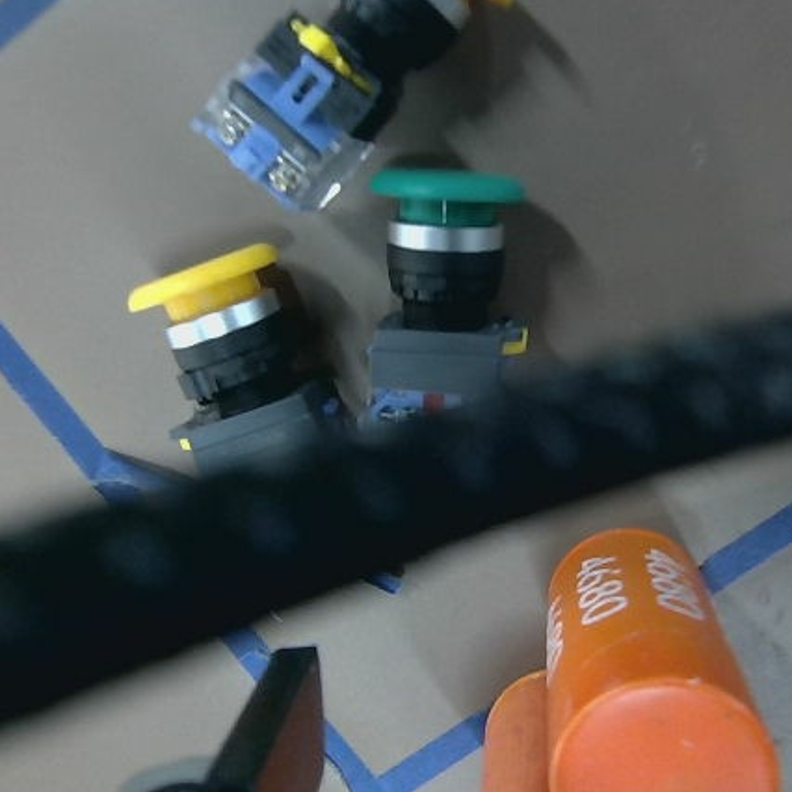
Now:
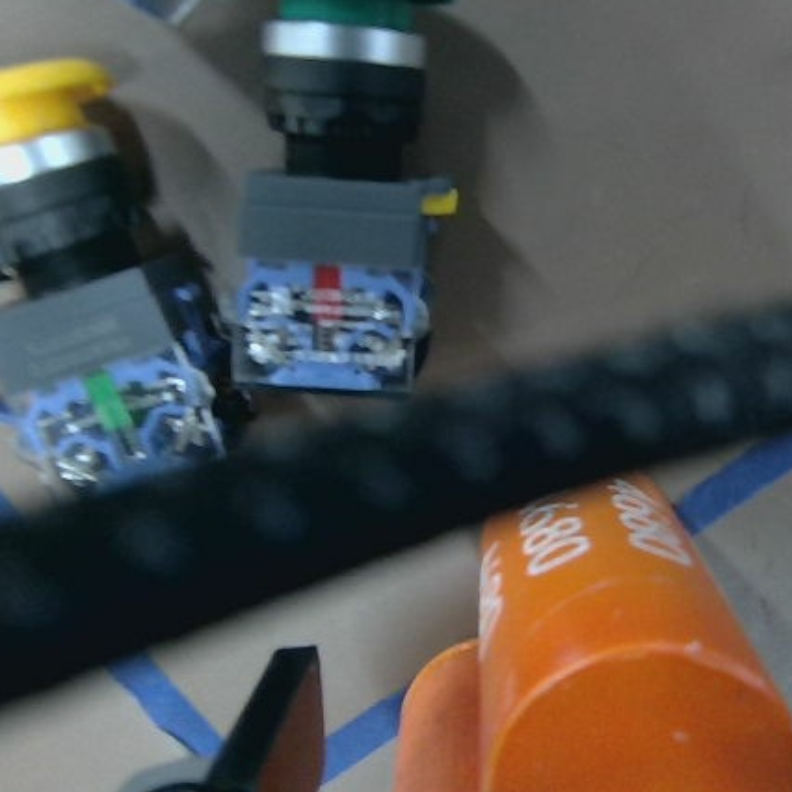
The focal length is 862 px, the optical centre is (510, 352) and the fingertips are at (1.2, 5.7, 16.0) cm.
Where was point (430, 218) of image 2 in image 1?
[508, 357]
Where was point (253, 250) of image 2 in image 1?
[381, 382]
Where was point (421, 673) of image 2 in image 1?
[502, 695]
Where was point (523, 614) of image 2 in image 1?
[578, 653]
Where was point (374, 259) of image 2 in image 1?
[467, 389]
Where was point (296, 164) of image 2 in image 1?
[411, 320]
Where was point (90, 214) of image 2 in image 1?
[266, 357]
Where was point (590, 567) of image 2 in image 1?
[627, 620]
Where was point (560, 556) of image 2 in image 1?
[606, 611]
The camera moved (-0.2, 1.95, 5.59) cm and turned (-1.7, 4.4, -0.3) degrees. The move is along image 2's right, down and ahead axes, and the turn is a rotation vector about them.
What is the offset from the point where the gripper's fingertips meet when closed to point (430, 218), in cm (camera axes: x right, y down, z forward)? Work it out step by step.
Same point in image 1: (508, 357)
Lens distortion: small
Without the rotation = (508, 357) rotated by (1.7, -4.4, 0.3) degrees = (442, 331)
Parallax in y = 331 - 218 = 113 px
Pixels from centre = 331 - 352 = -21 px
Depth = (focal length * move down - pixels from centre * move ahead) / parallax = (862 * 1.95 - (-21) * 5.59) / 113 = (1680.9 - (-117.39)) / 113 = 1798.29 / 113 = 15.9 cm
Right of the camera = (x - centre x) * depth / focal length = (430 - 510) * 15.9 / 862 = -1.5 cm
Down from the camera = (y - centre y) * depth / focal length = (218 - 352) * 15.9 / 862 = -2.5 cm
From the fingertips = (right, down, depth) - fingertips = (-1.5, -2.5, 15.9) - (1.2, 5.7, 16.0) = (-2.7, -8.2, -0.1) cm
Between the fingers? no
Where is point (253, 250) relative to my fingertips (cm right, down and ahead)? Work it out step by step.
Same point in image 1: (381, 382)
Lens distortion: small
Without the rotation = (381, 382) rotated by (1.7, -4.4, 0.3) degrees = (312, 356)
Parallax in y = 356 - 250 = 106 px
Pixels from centre = 356 - 352 = 4 px
Depth = (focal length * move down - pixels from centre * move ahead) / parallax = (862 * 1.95 - 4 * 5.59) / 106 = (1680.9 - 22.36) / 106 = 1658.54 / 106 = 15.6 cm
Right of the camera = (x - centre x) * depth / focal length = (253 - 510) * 15.6 / 862 = -4.7 cm
Down from the camera = (y - centre y) * depth / focal length = (250 - 352) * 15.6 / 862 = -1.8 cm
From the fingertips = (right, down, depth) - fingertips = (-4.7, -1.8, 15.6) - (1.2, 5.7, 16.0) = (-5.9, -7.5, -0.4) cm
Between the fingers? no
